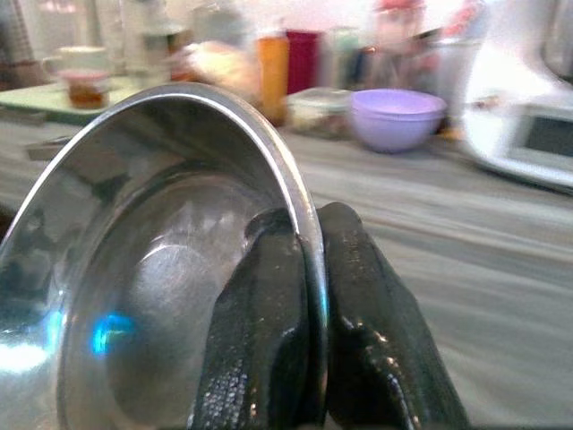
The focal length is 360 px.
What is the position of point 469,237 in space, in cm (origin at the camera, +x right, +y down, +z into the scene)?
(17.4, 2.7, 34.4)

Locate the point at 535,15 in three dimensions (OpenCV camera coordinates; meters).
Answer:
(0.337, -0.262, 0.491)

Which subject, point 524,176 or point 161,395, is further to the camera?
point 524,176

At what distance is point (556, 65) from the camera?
458 millimetres

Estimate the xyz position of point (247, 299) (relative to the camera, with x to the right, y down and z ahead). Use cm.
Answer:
(-0.7, 1.5, 6.2)

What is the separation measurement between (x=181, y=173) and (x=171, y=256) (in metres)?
0.036

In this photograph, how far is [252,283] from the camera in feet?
0.211

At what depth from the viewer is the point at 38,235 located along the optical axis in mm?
156

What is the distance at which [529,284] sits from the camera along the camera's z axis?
0.946ft

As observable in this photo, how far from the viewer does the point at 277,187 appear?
0.094 meters

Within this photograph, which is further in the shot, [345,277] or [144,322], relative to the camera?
[144,322]

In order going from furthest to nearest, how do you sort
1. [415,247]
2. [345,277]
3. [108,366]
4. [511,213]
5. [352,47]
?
1. [352,47]
2. [511,213]
3. [415,247]
4. [108,366]
5. [345,277]

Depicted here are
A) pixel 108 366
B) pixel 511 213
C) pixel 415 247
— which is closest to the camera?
pixel 108 366

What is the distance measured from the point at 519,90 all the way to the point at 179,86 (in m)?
0.501

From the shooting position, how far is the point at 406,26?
1.880 ft

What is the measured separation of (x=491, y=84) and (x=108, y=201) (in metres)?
0.507

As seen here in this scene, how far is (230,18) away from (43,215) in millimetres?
858

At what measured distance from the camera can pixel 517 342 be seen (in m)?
0.236

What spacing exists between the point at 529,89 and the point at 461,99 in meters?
0.079

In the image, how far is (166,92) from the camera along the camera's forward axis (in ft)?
0.380

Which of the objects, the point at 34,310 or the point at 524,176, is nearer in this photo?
the point at 34,310

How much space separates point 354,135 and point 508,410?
17.02 inches

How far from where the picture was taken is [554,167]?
16.86 inches
